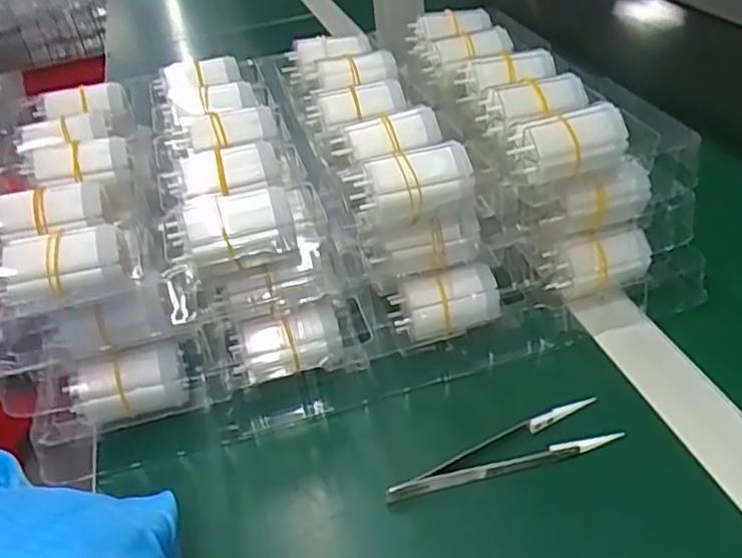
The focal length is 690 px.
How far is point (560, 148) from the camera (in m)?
0.375
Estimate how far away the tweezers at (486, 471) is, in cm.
35.3
